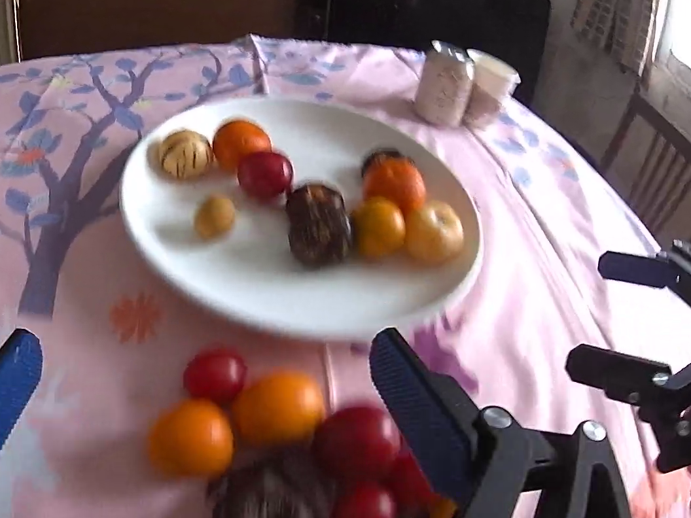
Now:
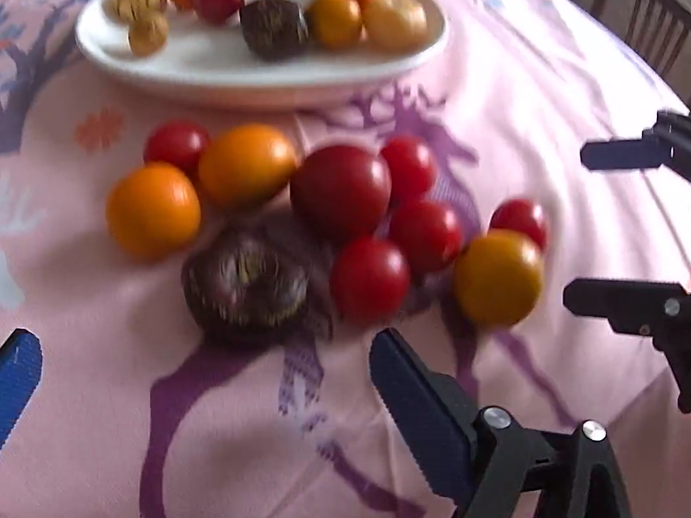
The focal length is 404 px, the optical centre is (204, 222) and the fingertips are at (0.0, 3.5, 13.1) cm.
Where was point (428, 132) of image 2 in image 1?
[442, 361]
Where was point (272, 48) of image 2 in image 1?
[315, 260]
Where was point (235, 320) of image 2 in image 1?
out of view
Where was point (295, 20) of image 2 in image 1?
[342, 231]
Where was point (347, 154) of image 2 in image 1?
[368, 417]
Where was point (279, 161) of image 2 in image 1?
[308, 410]
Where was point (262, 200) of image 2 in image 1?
[285, 440]
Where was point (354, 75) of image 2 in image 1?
[388, 308]
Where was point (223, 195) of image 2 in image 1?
[255, 437]
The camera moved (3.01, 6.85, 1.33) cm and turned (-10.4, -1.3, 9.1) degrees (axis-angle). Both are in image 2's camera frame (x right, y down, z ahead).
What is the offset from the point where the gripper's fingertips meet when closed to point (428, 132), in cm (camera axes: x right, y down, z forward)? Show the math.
Same point in image 1: (442, 361)
Lens distortion: too large to triangulate
Depth by eye ≈ 18.7 cm
Right of the camera ≈ 11.9 cm
Down from the camera ≈ -4.8 cm
From the fingertips = (right, down, depth) − fingertips = (11.9, -4.8, 18.7) − (0.0, 3.5, 13.1) = (11.9, -8.3, 5.6) cm
Between the fingers? no
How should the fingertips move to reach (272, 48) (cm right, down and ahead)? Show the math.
Same point in image 1: (315, 260)
Lens distortion: too large to triangulate
Depth by eye ≈ 21.3 cm
Right of the camera ≈ 3.9 cm
Down from the camera ≈ -9.9 cm
From the fingertips = (right, down, depth) − fingertips = (3.9, -9.9, 21.3) − (0.0, 3.5, 13.1) = (3.9, -13.4, 8.2) cm
Between the fingers? no
